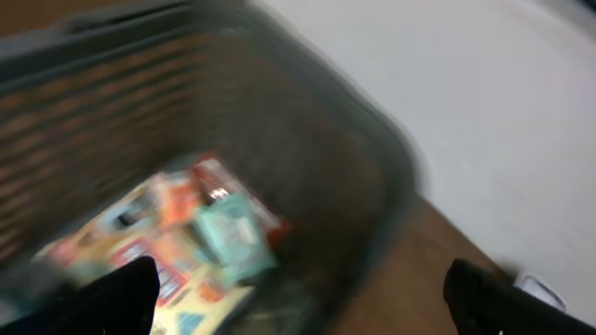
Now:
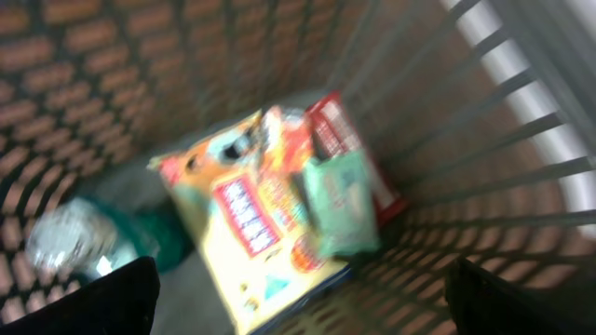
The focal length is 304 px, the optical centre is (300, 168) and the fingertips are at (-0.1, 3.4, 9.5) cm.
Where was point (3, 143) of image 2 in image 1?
out of view
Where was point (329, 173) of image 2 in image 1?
[218, 214]
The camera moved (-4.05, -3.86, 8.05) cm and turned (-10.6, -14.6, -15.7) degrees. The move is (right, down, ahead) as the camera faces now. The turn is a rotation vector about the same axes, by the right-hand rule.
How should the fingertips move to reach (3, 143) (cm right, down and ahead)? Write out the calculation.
Same point in image 1: out of view, so can't triangulate
Depth by eye ≈ 22.4 cm
Right of the camera ≈ -22.2 cm
Down from the camera ≈ -1.8 cm
Offset = (right, down, depth) − fingertips = (-22.2, -1.8, 22.4) − (-0.1, 3.4, 9.5) = (-22.1, -5.2, 12.9) cm
Is that point where the fingertips would close? no
